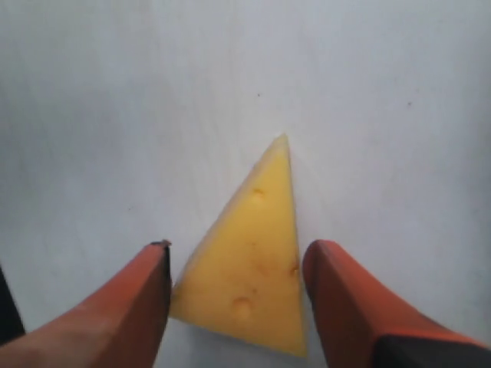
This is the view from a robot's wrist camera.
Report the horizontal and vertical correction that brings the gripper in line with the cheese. Left: 0.1 cm, down: 0.7 cm
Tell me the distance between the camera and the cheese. 12.1 cm
